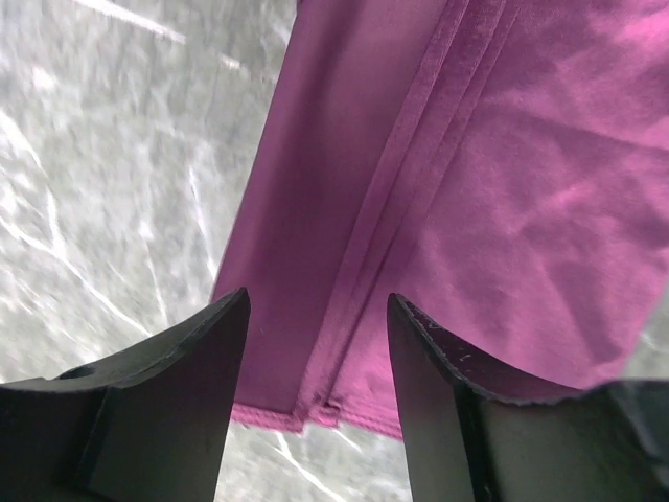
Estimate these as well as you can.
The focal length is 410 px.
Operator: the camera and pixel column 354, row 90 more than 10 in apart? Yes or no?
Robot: No
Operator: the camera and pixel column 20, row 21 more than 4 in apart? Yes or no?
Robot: Yes
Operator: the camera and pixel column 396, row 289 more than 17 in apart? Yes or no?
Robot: No
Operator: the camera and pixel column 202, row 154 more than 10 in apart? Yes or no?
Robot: No
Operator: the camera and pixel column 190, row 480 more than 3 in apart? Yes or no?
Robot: Yes
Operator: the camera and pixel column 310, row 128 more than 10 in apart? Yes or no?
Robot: No
